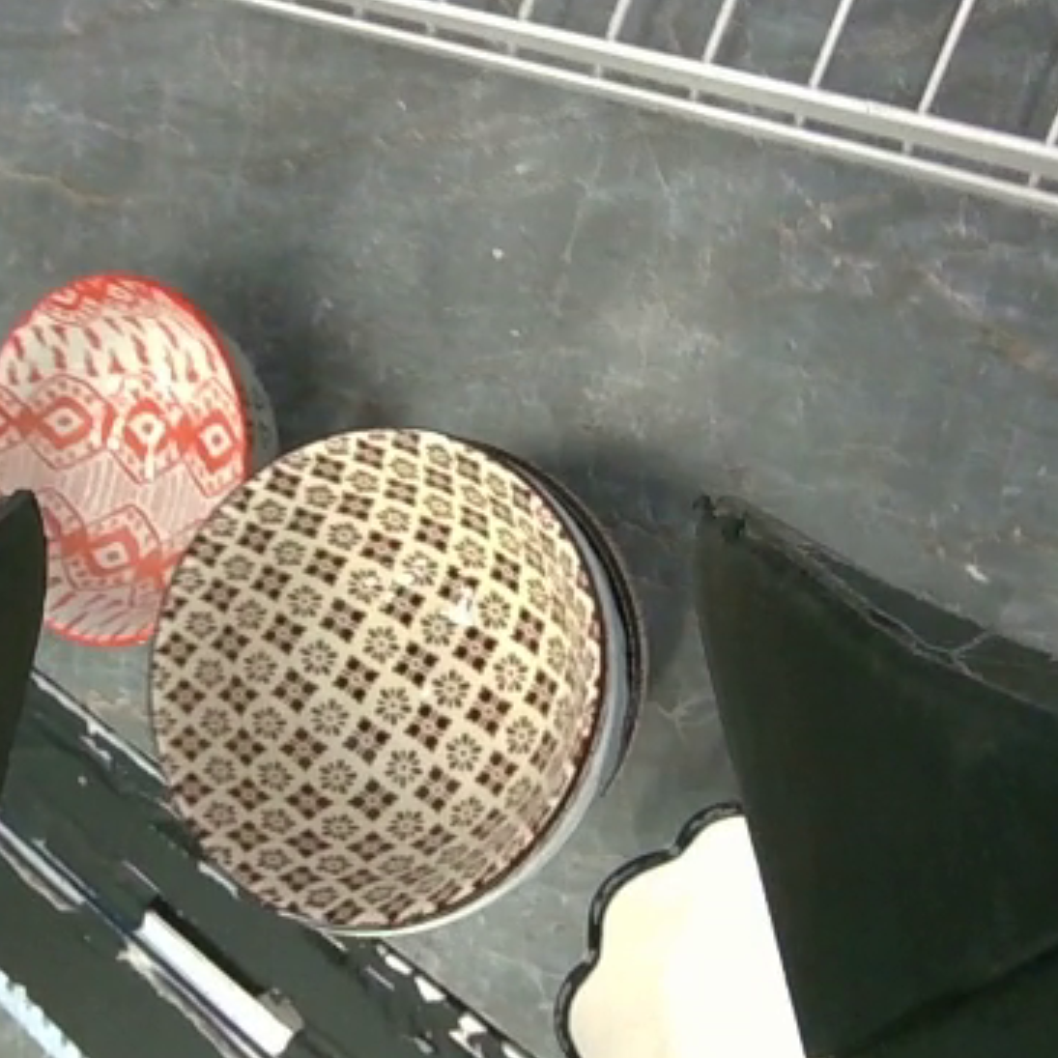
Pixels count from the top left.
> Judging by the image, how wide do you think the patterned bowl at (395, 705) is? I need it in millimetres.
About 114 mm.
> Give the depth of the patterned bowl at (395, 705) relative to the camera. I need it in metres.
About 0.307 m.
